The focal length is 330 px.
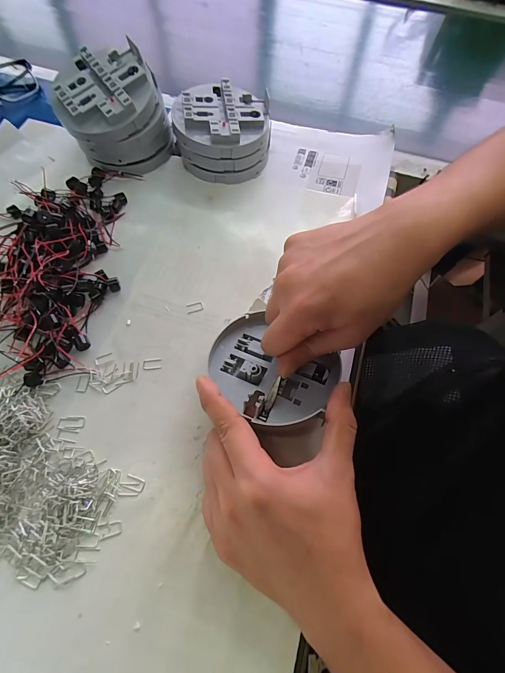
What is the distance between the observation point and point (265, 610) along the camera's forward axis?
0.22 m

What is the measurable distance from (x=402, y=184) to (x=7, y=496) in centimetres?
48.7

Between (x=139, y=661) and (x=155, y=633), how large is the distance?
16 mm

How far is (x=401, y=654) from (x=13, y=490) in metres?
0.27

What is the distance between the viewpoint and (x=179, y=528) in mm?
238

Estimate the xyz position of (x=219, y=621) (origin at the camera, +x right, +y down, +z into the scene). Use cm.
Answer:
(-2.1, 18.8, 21.6)

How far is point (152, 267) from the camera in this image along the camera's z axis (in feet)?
1.07

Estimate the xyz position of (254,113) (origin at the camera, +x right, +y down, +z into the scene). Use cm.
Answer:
(0.2, -23.8, 35.0)

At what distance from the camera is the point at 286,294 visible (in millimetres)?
222

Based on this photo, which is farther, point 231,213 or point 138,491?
point 231,213

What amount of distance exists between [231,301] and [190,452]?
0.465 ft

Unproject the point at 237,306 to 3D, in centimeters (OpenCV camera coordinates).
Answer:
(-1.5, -2.9, 31.6)

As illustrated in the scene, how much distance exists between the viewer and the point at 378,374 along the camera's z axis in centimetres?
41.8

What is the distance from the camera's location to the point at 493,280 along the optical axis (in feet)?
2.02

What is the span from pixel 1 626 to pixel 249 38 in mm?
1015

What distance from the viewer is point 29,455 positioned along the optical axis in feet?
0.82

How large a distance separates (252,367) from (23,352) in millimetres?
197

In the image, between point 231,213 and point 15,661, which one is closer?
point 15,661

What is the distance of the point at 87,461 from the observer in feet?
0.83

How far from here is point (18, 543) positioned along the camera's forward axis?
227mm

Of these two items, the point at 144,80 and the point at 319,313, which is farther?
the point at 144,80

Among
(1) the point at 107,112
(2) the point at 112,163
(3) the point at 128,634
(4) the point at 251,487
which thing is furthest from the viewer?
(2) the point at 112,163

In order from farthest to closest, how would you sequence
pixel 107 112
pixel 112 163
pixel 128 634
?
pixel 112 163, pixel 107 112, pixel 128 634
